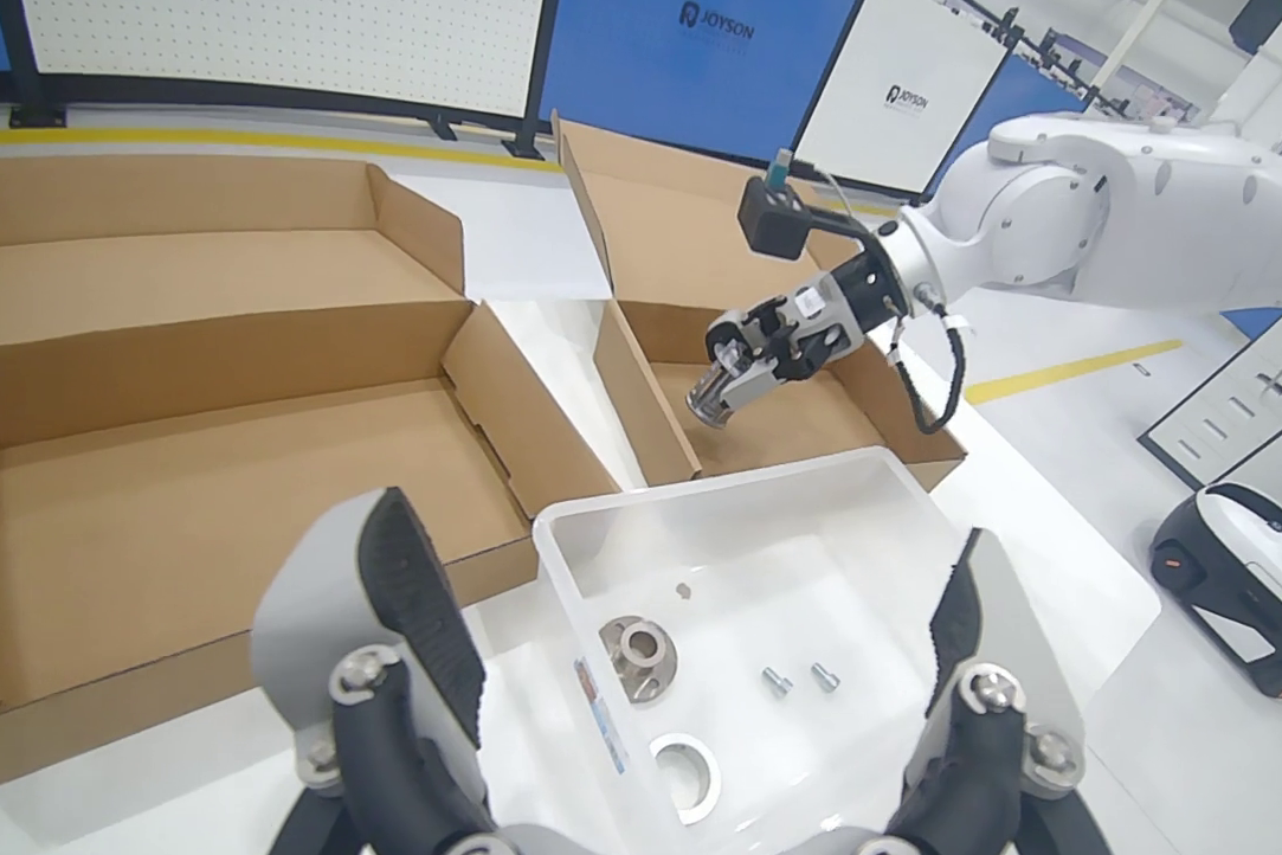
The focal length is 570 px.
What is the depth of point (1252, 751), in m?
1.330
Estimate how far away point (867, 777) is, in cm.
37.7
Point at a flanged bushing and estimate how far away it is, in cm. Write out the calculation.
Position in the image: (638, 654)
Edges: (624, 616), (661, 694)
Size in pixels = √((661 − 624)² + (694 − 616)²) = 86 px
Physical size ≈ 5.6 cm
Depth = focal length × physical size / size in pixels = 570 × 5.6 / 86 = 37.1 cm
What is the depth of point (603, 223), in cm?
55.5
